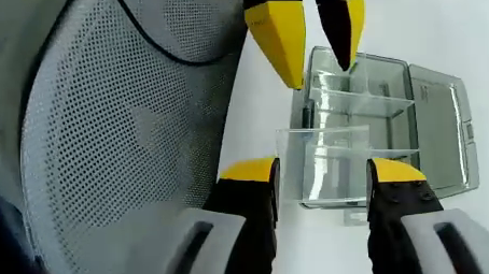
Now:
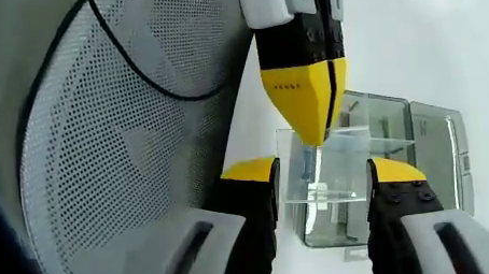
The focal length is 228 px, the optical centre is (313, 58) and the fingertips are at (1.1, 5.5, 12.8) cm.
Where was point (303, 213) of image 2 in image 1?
[301, 172]
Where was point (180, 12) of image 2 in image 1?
out of view
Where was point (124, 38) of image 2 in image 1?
[131, 5]
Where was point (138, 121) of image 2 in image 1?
[141, 86]
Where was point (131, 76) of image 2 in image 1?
[134, 42]
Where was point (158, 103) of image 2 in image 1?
[163, 69]
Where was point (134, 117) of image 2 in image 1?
[137, 82]
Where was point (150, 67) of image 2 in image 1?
[155, 32]
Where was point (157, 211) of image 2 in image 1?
[162, 188]
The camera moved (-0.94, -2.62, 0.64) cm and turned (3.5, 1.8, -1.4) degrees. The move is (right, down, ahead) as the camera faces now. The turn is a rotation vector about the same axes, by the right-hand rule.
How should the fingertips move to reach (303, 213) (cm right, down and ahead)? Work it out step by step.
Same point in image 1: (301, 172)
Lens distortion: too large to triangulate
Depth by eye ≈ 16.1 cm
Right of the camera ≈ -0.9 cm
Down from the camera ≈ 13.3 cm
From the fingertips = (right, down, depth) − fingertips = (-0.9, 13.3, 16.1) − (1.1, 5.5, 12.8) = (-2.0, 7.8, 3.3) cm
Between the fingers? no
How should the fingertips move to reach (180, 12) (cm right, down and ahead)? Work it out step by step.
Same point in image 1: out of view, so can't triangulate
Depth by eye ≈ 20.8 cm
Right of the camera ≈ -14.1 cm
Down from the camera ≈ -4.9 cm
From the fingertips = (right, down, depth) − fingertips = (-14.1, -4.9, 20.8) − (1.1, 5.5, 12.8) = (-15.2, -10.4, 8.0) cm
Between the fingers? no
